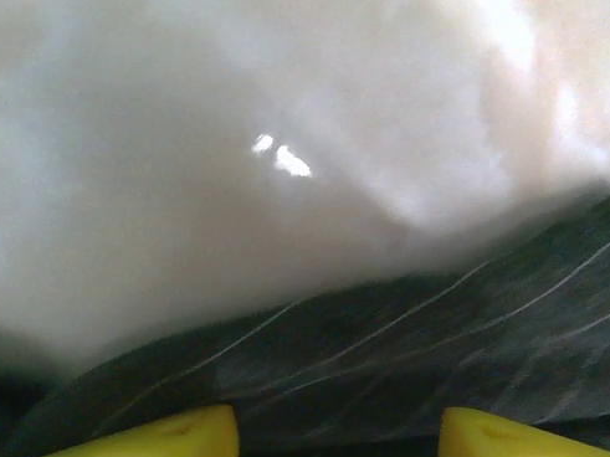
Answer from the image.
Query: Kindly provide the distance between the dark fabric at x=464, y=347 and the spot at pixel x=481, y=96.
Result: 4.9 centimetres
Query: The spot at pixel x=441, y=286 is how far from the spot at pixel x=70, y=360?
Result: 6.9 centimetres
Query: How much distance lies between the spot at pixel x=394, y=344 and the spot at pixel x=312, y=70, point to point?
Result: 5.3 centimetres
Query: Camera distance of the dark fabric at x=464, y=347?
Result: 9.8 centimetres
